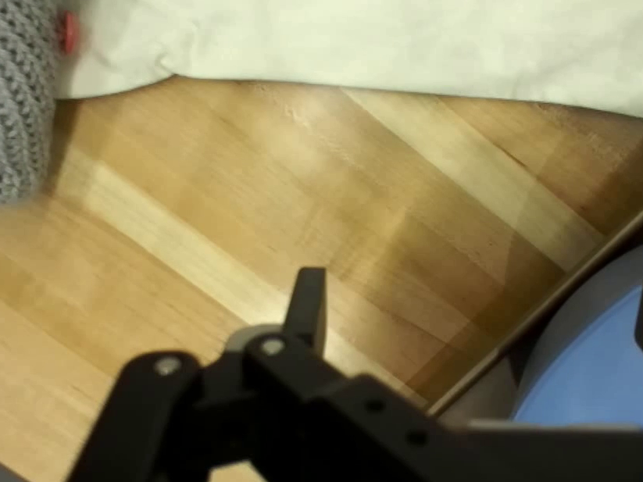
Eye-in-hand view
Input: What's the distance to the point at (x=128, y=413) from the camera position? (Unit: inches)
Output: 3.8 in
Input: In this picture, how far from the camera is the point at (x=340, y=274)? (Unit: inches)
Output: 12.5 in
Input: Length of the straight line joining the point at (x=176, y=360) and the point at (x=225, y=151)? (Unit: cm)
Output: 20.7 cm
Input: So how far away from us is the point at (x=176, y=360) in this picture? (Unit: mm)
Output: 109 mm
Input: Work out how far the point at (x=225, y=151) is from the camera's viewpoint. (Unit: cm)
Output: 30.4 cm
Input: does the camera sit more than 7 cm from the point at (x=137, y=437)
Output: Yes
